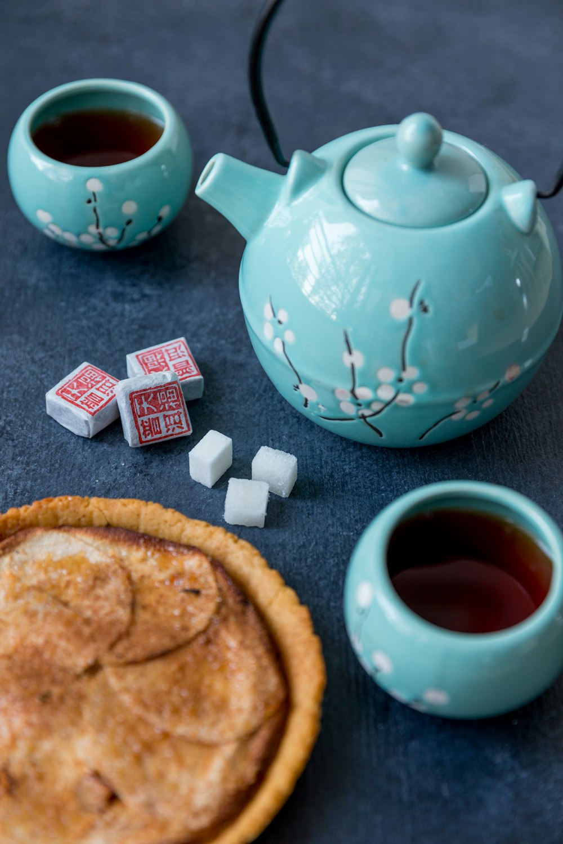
the teal teacup located at (106,185) to the teapot lid located at (416,177) depth separation - 89 millimeters
viewer distance to the spot at pixel (202,58) - 724 millimeters
farther of the spot at pixel (37,120) and the spot at pixel (406,426) - The spot at pixel (37,120)
the spot at pixel (217,704) camera range - 426 millimeters
dist the teal teacup located at (106,185) to the spot at pixel (202,58) - 210 millimeters
